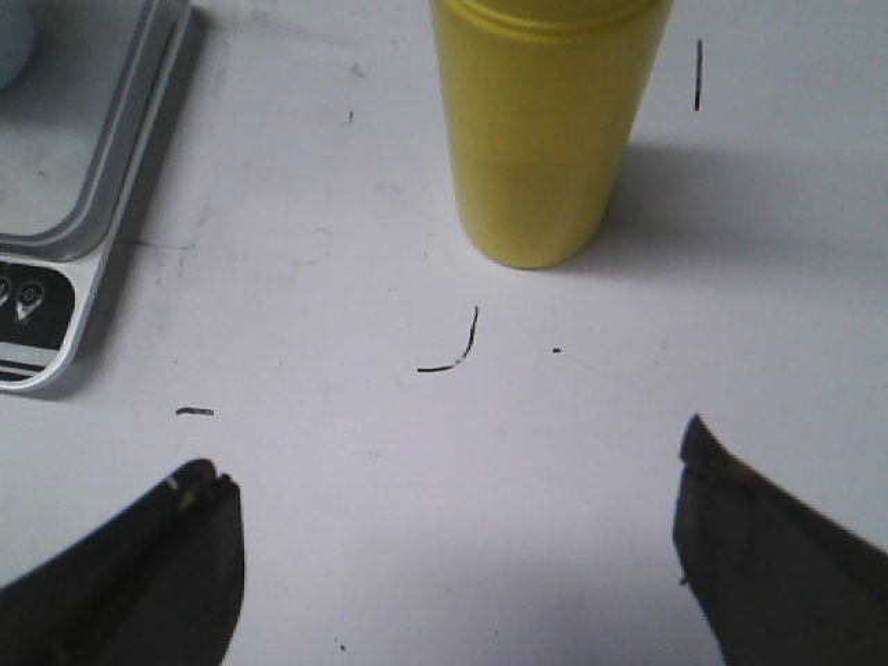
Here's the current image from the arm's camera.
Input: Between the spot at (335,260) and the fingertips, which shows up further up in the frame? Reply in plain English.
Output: In the frame, the spot at (335,260) appears further up.
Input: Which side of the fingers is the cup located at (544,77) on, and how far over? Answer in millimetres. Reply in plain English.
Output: I need to move sideways to line up with the cup located at (544,77), and the move is 21 millimetres to the right.
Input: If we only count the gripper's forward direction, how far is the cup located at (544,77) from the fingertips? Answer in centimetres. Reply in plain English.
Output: The remaining forward travel before the fingers are even with the cup located at (544,77) is 7.6 centimetres.
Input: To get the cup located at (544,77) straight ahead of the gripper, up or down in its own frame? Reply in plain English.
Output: In the gripper's own frame, the vertical direction toward the cup located at (544,77) is up.
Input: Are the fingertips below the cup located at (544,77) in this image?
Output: Yes.
